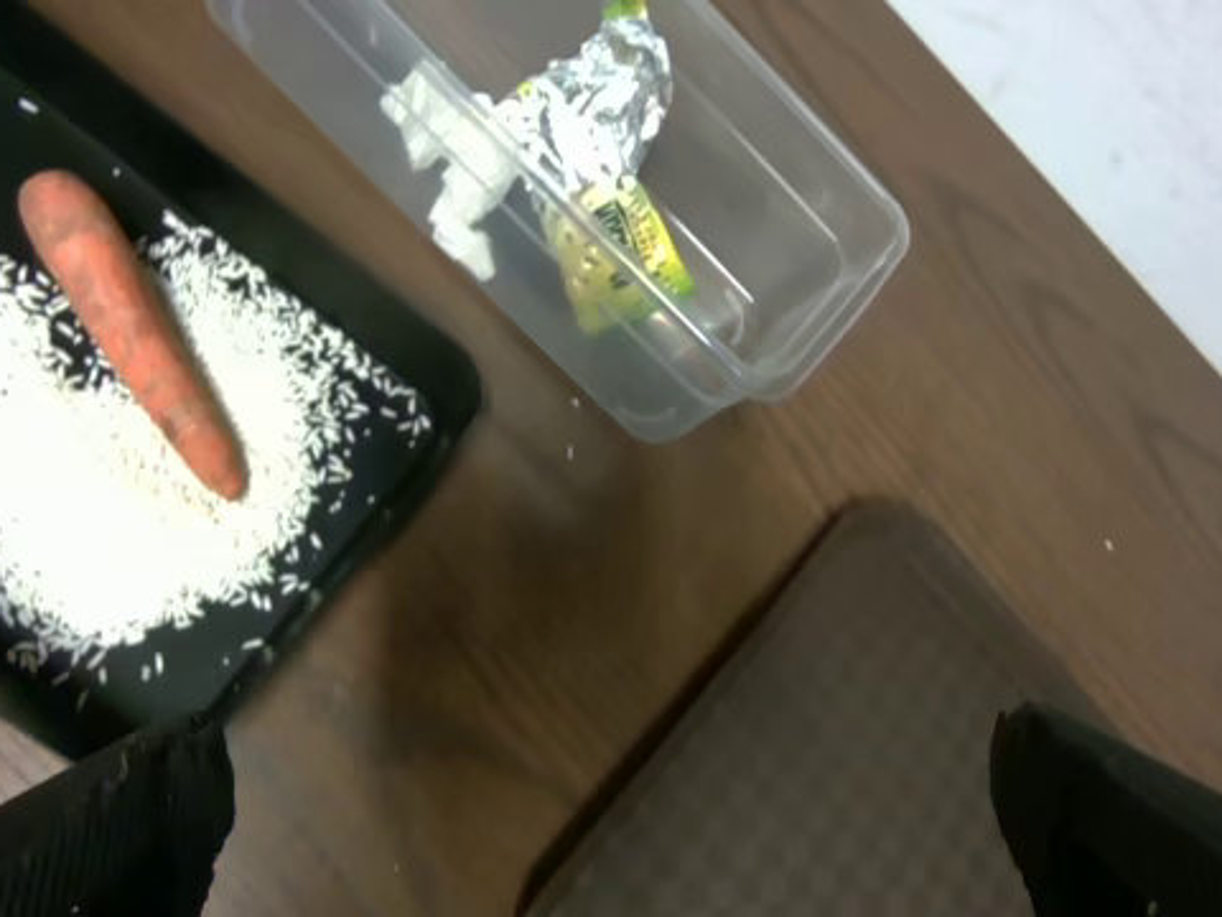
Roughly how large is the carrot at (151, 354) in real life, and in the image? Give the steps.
Real span ≈ 13.2 cm
Edges: (38, 176), (241, 494)
Span in pixels = √((241 − 38)² + (494 − 176)²) = 377 px
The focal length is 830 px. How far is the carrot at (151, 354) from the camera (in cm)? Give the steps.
Depth = focal length × real span ÷ span in pixels = 830 × 13.2 ÷ 377 = 29.1 cm
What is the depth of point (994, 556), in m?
0.45
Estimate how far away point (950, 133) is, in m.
0.55
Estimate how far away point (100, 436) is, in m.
0.30
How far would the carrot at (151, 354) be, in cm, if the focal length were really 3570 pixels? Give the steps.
Depth = focal length × real span ÷ span in pixels = 3570 × 13.2 ÷ 377 = 125.0 cm
